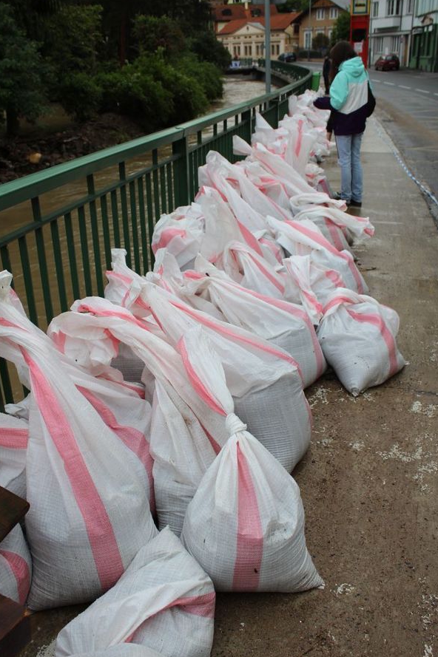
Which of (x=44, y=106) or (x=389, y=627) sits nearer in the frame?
(x=389, y=627)

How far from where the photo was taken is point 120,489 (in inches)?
70.4

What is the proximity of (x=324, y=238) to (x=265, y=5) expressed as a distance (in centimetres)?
682

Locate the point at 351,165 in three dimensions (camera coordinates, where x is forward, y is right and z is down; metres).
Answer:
(6.57, 1.34, -1.67)

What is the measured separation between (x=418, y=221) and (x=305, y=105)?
459cm

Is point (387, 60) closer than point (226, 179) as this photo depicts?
No

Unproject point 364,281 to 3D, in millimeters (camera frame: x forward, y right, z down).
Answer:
(3988, 896, -288)

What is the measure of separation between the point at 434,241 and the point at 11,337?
173 inches

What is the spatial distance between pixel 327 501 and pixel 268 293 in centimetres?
121

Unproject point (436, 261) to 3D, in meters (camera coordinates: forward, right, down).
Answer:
(4.90, 1.64, -0.51)

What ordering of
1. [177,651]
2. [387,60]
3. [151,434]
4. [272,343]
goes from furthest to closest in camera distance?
[387,60] → [272,343] → [151,434] → [177,651]

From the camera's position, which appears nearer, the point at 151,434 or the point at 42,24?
the point at 151,434

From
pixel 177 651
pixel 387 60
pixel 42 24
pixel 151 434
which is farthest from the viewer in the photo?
pixel 387 60

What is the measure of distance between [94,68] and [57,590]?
1032 inches

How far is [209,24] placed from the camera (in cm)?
5746

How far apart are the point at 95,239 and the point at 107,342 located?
3.37 ft

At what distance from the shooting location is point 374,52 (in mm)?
72771

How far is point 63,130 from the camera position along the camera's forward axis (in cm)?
2162

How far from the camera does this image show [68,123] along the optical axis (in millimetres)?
22905

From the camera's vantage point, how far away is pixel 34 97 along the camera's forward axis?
1682cm

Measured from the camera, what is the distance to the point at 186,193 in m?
4.30

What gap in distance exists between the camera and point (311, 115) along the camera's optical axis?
9.38 meters

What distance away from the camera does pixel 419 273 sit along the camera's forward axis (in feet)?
15.2
